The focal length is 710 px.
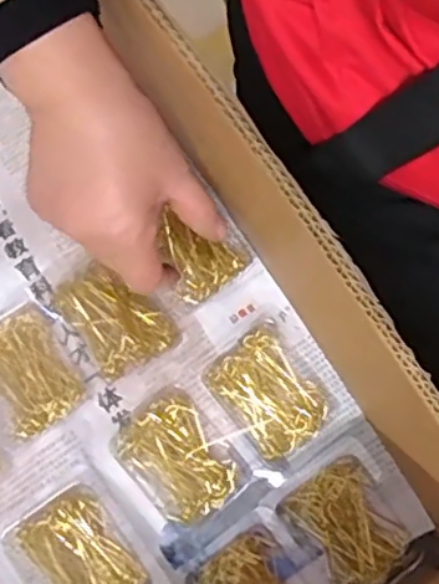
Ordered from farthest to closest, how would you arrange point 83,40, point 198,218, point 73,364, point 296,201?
point 73,364 → point 198,218 → point 83,40 → point 296,201

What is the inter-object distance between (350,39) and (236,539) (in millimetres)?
288

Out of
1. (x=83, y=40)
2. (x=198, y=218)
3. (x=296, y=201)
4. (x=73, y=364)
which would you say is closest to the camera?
(x=296, y=201)

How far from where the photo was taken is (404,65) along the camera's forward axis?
1.076ft

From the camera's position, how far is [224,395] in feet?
1.453

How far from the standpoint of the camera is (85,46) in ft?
1.140

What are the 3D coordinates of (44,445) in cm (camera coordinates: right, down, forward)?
(-10.6, 9.4, 44.3)

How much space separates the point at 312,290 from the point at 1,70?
8.42 inches

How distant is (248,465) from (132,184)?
0.190 meters

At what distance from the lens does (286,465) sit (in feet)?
1.437

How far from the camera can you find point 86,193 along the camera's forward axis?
366mm

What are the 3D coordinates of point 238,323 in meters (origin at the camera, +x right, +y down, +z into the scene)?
(0.013, 0.020, 0.456)

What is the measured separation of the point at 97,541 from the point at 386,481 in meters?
0.178

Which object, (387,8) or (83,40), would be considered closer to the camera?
(387,8)

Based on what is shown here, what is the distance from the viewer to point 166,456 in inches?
17.06

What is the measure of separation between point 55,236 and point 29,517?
0.576ft

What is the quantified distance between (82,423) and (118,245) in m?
0.130

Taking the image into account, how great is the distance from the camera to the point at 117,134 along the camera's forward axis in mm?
362

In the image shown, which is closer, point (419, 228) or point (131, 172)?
point (131, 172)

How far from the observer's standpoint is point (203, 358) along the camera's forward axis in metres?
0.454

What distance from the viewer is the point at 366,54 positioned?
0.338 metres

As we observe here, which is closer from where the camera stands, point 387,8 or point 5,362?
point 387,8

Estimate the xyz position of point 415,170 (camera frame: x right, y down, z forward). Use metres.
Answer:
(0.099, -0.061, 0.351)
